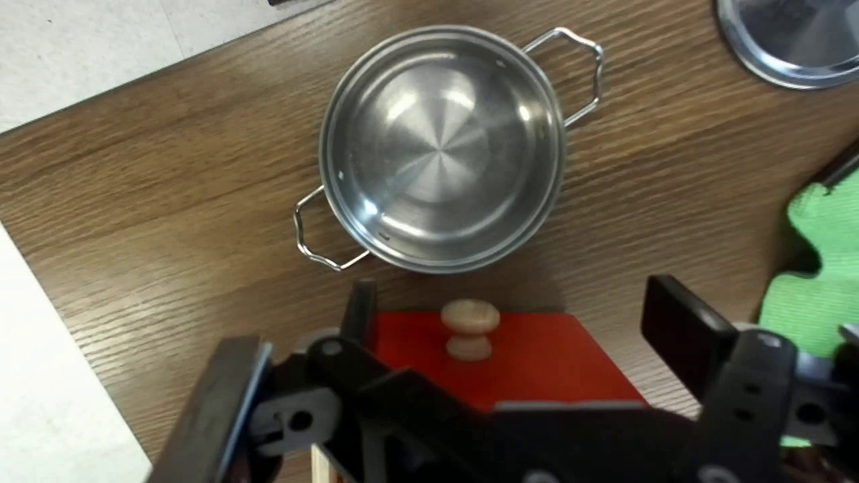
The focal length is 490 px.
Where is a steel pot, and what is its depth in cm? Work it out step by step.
Position in the image: (443, 136)
Edge pixels: (319, 145), (565, 152)
Apparent size = √((565 − 319)² + (152 − 145)²) = 246 px
True size ≈ 9.9 cm
Depth = focal length × true size / apparent size = 490 × 9.9 / 246 = 19.7 cm
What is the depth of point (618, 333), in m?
0.256
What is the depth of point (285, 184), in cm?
23.2
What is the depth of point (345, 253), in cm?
24.3
